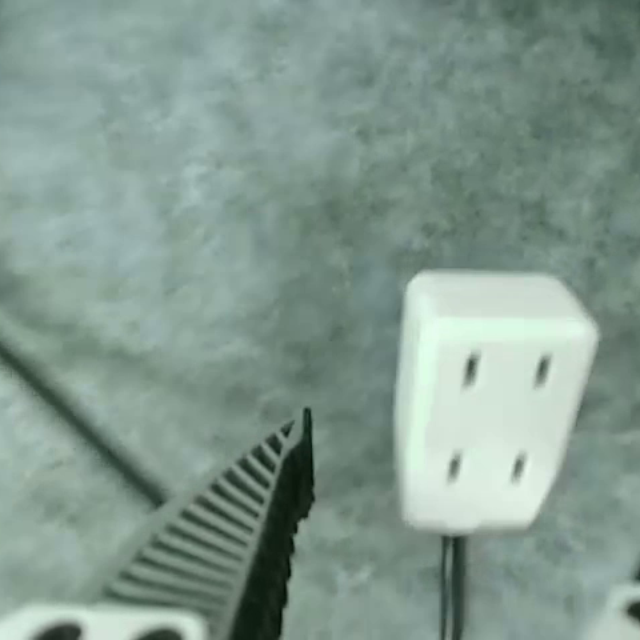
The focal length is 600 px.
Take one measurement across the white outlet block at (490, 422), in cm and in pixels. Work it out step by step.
True size ≈ 4.9 cm
Opposite edges: (481, 528), (505, 273)
Size in the image = √((505 − 481)² + (528 − 273)²) = 256 px
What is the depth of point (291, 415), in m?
0.125
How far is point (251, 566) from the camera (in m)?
0.080
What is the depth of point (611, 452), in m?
0.134
